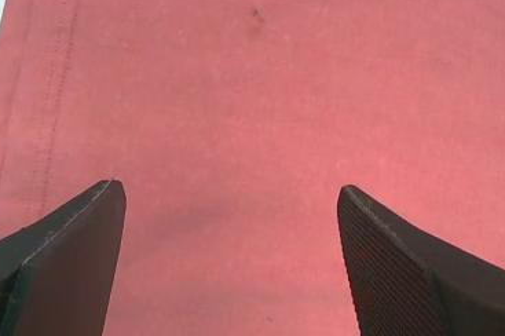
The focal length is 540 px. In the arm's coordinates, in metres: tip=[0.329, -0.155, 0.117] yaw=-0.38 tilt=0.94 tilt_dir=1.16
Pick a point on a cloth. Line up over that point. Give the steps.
Cloth: at (352, 3)
Spot straight below the gripper: (221, 184)
Error right in the image ≈ 0.060 m
Error up in the image ≈ 0.083 m
Image right, in the arm's axes = (cos(yaw), sin(yaw)) = (cos(-0.38), sin(-0.38)) = (0.929, -0.371)
Image up, in the arm's axes = (-sin(yaw), cos(yaw)) = (0.371, 0.929)
Move = error right × image right + error up × image up = 0.060 × (0.929, -0.371) + 0.083 × (0.371, 0.929) = (0.087, 0.055) m
Goal = tip + move = (0.329, -0.155) + (0.087, 0.055) = (0.416, -0.100) m
Distance to move = √(0.087² + 0.055²) = 0.103 m
Lined up to begin with (within 0.02 m)? 0.103 ≥ 0.02, so no
